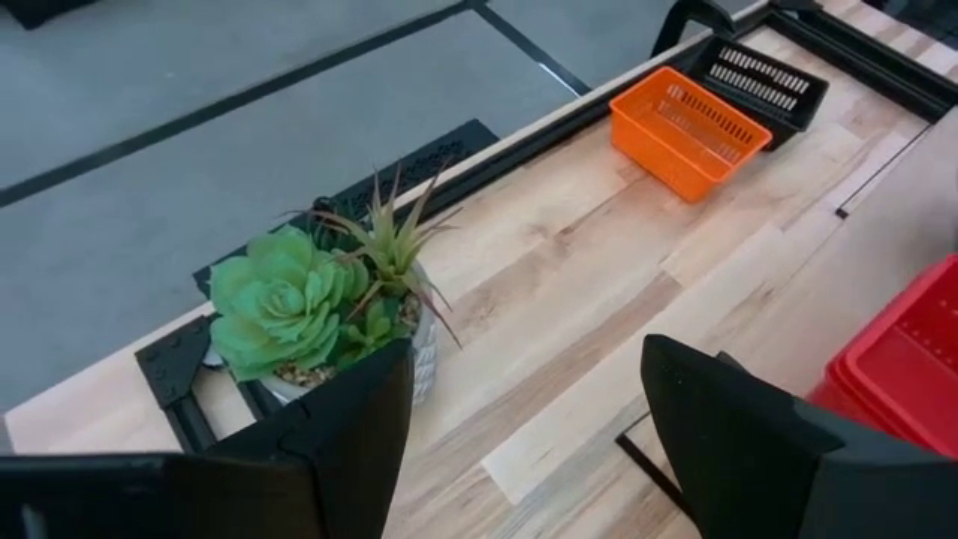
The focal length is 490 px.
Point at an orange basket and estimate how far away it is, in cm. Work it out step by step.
Location: (683, 132)
Opposite edges: (628, 90), (734, 171)
Span in the image = sqrt((734 - 628)^2 + (171 - 90)^2) = 133 px
Actual span ≈ 15.5 cm
Distance = focal length * actual span / span in the image = 490 * 15.5 / 133 = 57.1 cm
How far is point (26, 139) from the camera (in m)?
1.63
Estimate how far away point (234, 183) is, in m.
1.58
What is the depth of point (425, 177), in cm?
90.5
